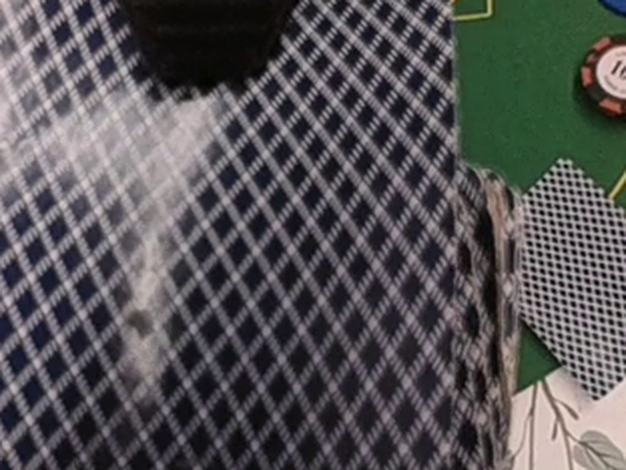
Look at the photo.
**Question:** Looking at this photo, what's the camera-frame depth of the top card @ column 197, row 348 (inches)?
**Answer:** 2.6 in

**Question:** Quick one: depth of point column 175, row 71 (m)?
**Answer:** 0.076 m

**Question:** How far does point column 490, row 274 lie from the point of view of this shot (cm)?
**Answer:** 6.7 cm

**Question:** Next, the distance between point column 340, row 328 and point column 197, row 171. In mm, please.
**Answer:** 23 mm

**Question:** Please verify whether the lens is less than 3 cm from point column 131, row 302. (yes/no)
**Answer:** No

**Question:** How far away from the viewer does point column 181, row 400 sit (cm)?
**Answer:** 6.4 cm

